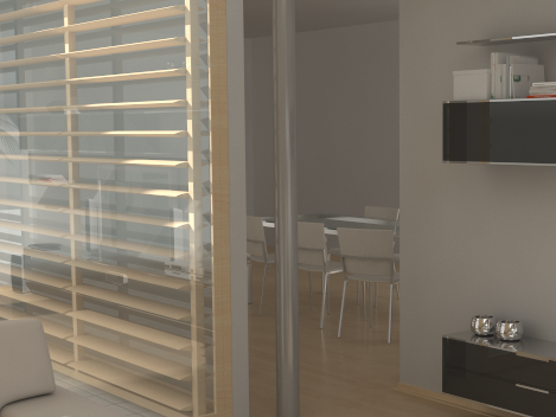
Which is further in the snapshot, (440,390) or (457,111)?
(440,390)

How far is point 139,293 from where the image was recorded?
502cm

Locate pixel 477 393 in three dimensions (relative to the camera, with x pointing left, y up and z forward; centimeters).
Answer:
(-100, -93, 520)

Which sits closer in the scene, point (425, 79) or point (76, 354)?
point (76, 354)

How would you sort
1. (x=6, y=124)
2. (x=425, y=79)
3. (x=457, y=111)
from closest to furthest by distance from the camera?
(x=6, y=124) < (x=457, y=111) < (x=425, y=79)

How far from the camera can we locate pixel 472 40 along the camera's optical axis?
206 inches

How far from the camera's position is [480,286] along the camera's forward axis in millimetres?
5553

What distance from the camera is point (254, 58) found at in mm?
13757

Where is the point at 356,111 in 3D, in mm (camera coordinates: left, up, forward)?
(-908, 1118, 12157)

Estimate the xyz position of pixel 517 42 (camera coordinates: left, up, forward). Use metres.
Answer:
(-1.19, 0.83, 5.19)

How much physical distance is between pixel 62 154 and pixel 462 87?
6.46ft

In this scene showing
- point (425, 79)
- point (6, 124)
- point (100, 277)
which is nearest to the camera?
point (6, 124)

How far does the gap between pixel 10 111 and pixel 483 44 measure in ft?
7.73

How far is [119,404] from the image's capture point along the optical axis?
499cm

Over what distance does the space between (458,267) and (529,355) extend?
2.87 feet

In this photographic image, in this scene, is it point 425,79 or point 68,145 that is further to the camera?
point 425,79

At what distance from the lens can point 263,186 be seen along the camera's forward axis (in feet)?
45.1

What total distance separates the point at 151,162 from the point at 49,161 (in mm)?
512

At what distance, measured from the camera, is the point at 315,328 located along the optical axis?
8020 millimetres

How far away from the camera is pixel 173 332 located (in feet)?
16.9

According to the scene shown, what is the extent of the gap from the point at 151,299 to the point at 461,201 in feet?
5.78

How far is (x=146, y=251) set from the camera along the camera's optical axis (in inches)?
198

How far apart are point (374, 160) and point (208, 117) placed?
22.7ft
